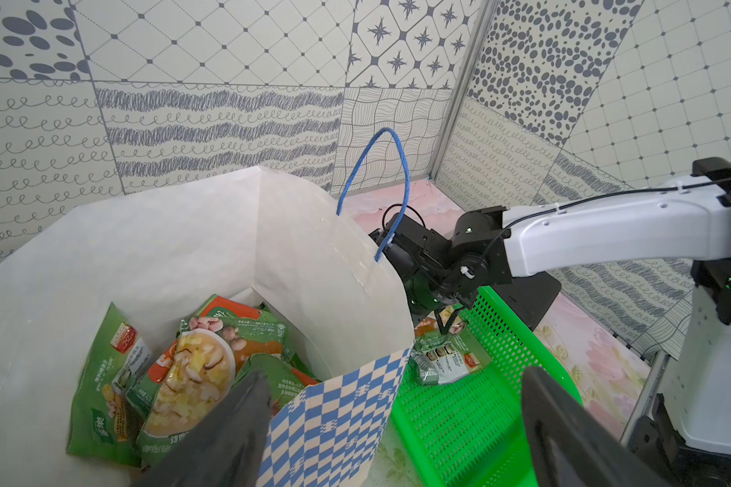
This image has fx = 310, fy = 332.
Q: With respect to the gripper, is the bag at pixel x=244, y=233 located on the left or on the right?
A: left
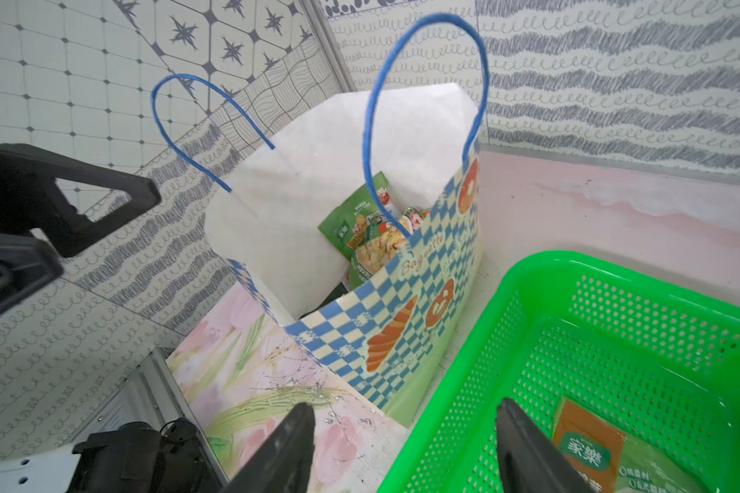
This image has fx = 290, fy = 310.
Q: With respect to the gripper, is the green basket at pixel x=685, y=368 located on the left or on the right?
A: right
